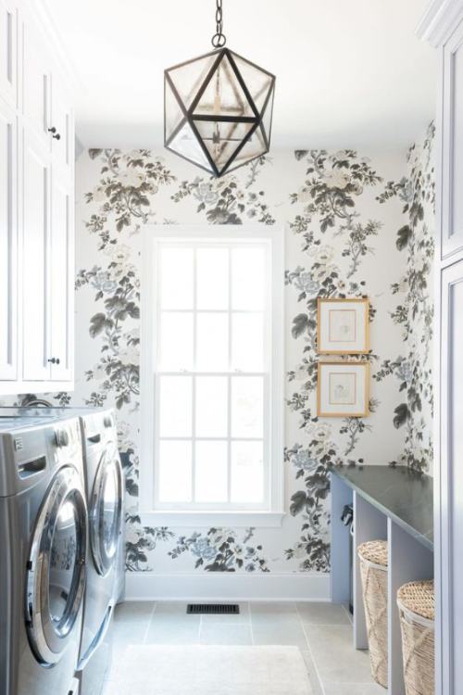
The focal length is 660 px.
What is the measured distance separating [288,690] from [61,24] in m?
2.87

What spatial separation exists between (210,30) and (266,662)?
9.08ft

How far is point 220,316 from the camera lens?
4.02 m

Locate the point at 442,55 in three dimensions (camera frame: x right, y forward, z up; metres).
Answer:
(0.54, 1.70, 0.75)

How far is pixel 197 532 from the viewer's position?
12.8ft

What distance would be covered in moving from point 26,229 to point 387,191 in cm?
242

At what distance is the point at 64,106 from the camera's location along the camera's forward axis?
2.88m

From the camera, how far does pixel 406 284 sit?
397cm

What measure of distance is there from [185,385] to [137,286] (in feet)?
2.16

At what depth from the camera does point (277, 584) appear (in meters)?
3.91

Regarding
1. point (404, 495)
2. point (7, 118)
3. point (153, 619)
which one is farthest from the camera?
point (153, 619)

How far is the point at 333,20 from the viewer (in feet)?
8.27

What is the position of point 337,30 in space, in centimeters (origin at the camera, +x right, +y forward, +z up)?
(42, 259, 124)

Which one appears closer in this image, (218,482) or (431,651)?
(431,651)

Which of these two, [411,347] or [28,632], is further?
[411,347]

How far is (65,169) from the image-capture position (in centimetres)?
284

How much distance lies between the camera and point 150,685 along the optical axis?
9.43 feet

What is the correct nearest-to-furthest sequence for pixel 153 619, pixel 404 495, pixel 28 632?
pixel 28 632 → pixel 404 495 → pixel 153 619

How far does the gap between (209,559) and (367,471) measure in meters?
1.07

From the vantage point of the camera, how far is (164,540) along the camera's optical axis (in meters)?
3.91

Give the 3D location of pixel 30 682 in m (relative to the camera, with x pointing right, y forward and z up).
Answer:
(-0.50, 1.63, -0.83)

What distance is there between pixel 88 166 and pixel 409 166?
1908mm

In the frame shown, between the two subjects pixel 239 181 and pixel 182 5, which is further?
pixel 239 181
